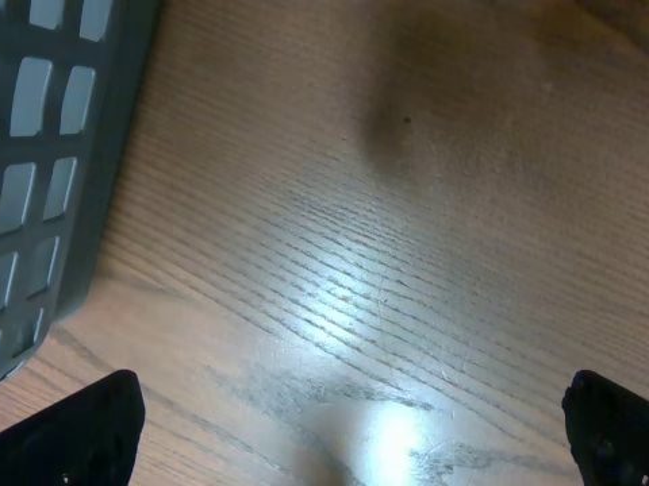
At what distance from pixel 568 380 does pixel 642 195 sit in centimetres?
9.2

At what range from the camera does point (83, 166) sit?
7.49 inches

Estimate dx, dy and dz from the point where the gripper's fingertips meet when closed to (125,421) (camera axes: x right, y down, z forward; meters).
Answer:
(-0.047, 0.004, 0.000)

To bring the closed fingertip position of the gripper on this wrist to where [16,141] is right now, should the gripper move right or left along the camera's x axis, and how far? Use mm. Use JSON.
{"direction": "left", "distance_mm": 105}

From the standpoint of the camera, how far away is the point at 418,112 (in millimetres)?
192

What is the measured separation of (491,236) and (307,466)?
16.3 centimetres

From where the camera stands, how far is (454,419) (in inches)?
8.66

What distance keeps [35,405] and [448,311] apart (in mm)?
260

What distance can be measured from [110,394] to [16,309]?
0.127 m

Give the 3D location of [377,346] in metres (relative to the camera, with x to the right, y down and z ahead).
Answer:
(0.027, 0.052, 0.221)

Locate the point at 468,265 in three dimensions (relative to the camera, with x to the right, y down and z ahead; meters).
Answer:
(0.067, 0.010, 0.201)

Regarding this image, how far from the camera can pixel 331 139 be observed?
20.3cm

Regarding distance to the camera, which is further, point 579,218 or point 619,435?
point 579,218

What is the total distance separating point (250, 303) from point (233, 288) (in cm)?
1.2

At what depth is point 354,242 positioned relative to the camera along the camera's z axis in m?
0.211

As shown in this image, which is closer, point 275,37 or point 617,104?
point 617,104

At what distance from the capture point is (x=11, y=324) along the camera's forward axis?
0.188m

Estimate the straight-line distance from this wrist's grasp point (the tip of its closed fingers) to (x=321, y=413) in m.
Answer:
0.154

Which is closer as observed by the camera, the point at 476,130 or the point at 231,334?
the point at 476,130

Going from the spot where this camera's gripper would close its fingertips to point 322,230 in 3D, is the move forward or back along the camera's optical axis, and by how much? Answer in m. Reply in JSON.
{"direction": "forward", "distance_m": 0.119}

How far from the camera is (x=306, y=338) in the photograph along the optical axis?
229 millimetres

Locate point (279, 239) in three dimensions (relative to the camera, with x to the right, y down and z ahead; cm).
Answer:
(-2.2, -0.2, 22.0)

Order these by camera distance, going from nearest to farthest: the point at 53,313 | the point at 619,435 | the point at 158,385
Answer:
1. the point at 619,435
2. the point at 53,313
3. the point at 158,385

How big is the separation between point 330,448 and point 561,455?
11.9 centimetres

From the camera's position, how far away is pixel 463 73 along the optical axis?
0.184 meters

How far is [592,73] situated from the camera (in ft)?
0.565

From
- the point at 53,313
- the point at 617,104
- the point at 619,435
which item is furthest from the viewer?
the point at 53,313
